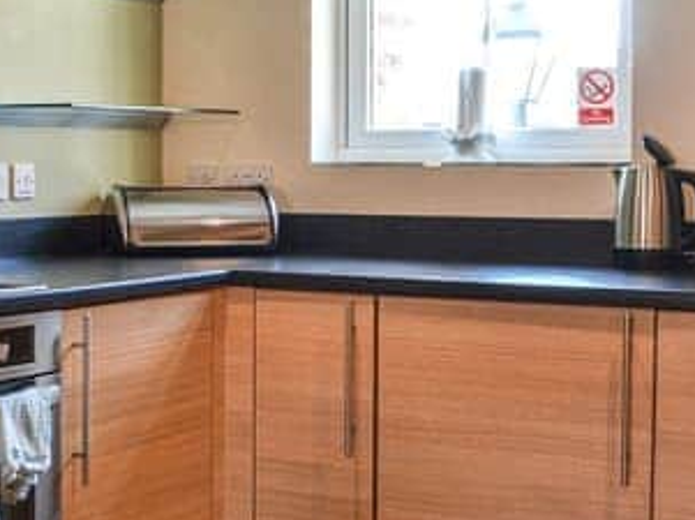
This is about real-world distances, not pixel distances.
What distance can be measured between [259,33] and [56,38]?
0.56 meters

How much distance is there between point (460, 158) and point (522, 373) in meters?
0.87

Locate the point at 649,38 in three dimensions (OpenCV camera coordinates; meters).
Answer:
(0.67, -0.49, 3.56)

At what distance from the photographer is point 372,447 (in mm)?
3258

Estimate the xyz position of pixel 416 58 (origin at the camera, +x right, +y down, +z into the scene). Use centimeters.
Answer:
(17, -51, 399)

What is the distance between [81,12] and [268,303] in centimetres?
100

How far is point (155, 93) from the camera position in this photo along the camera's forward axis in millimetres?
4168

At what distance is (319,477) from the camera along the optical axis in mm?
3319

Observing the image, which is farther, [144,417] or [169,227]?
[169,227]

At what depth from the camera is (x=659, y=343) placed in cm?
297

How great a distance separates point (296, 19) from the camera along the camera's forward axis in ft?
13.2

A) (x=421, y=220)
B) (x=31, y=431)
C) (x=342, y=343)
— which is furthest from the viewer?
(x=421, y=220)

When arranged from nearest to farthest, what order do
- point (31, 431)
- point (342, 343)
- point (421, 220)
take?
point (31, 431)
point (342, 343)
point (421, 220)

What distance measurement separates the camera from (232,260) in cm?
371

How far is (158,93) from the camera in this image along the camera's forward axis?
418 centimetres

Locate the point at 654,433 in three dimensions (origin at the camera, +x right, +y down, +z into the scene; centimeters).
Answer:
(57, 32, 299)

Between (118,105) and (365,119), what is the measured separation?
0.64 metres

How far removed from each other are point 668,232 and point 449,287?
0.59 meters

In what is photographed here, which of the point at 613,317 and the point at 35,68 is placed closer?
the point at 613,317

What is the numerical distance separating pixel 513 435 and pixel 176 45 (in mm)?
1596

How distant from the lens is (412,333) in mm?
3189

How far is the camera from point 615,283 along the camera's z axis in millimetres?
3105
